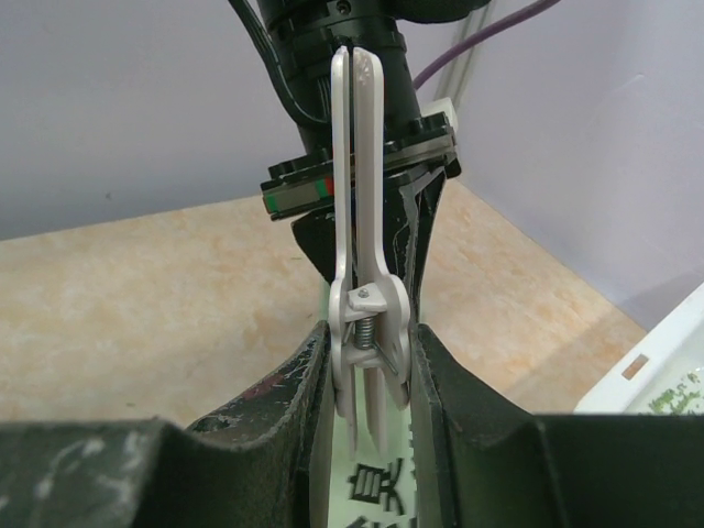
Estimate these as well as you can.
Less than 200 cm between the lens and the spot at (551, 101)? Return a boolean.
true
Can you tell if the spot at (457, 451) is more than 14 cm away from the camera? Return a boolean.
false
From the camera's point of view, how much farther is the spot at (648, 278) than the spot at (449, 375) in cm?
50.3
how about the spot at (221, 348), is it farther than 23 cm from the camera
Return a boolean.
true
